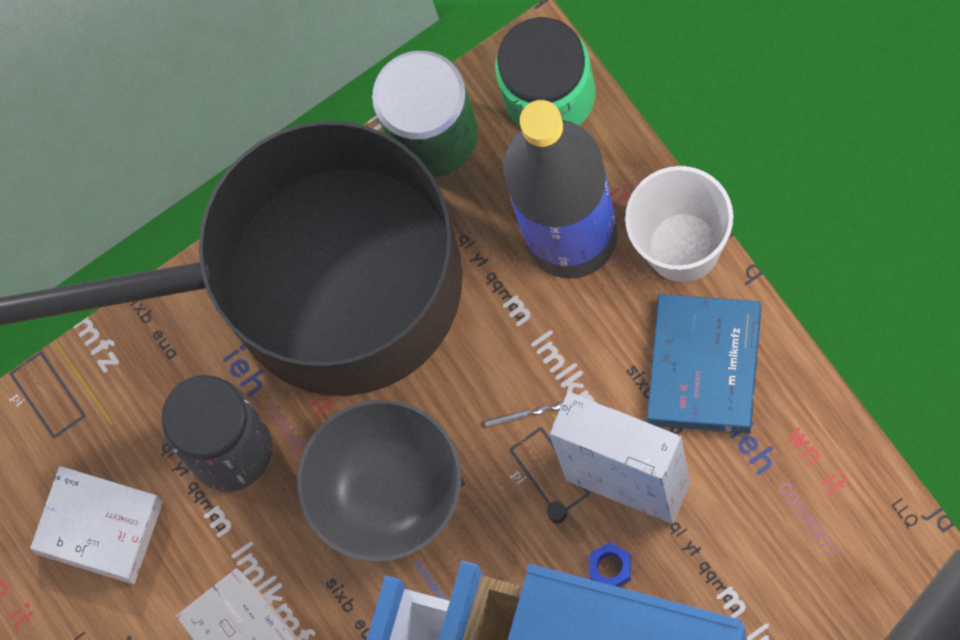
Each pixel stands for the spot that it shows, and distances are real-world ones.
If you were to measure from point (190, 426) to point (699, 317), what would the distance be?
41.7 centimetres

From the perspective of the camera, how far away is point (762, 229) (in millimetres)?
3629

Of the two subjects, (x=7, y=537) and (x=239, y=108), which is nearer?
(x=7, y=537)

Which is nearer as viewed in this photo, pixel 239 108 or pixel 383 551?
pixel 383 551

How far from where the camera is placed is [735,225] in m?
3.634

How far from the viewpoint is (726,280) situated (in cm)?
273.3

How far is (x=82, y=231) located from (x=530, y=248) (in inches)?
39.78

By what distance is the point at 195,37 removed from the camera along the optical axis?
3.361m

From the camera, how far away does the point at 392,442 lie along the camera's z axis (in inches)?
106.97

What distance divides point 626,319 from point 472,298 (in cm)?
12.7

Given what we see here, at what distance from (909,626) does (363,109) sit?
1690mm

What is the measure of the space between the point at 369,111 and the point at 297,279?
963 mm

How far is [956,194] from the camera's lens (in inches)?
142.42

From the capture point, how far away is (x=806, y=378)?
8.876ft

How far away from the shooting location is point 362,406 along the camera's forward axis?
8.817ft

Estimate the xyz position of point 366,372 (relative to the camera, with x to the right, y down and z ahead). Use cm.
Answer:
(-9.0, 4.1, 267.3)

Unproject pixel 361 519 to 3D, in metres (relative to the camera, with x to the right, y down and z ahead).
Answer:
(-0.095, 0.160, 2.708)

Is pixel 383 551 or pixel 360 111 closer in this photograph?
pixel 383 551

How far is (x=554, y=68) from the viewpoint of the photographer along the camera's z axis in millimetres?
2692

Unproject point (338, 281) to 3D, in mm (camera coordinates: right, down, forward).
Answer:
(-116, -31, 2761)

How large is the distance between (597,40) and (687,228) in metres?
0.988
